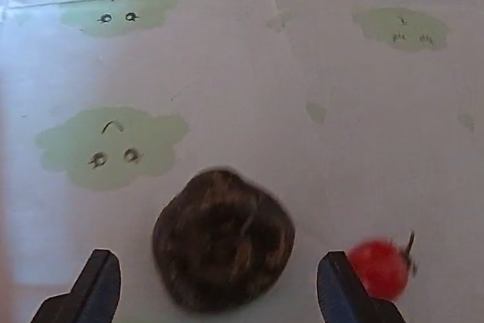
[request] To swap the places of the dark wrinkled fruit seen at column 221, row 243 and the red cherry tomato seen at column 379, row 264, which way in the image must the dark wrinkled fruit seen at column 221, row 243 move, right or left?
[reply] Right.
[request] If this photo were printed on thin paper and held up to a light, would the red cherry tomato seen at column 379, row 264 look to the right or left of the dark wrinkled fruit seen at column 221, row 243 when seen from the back?
[reply] Left.
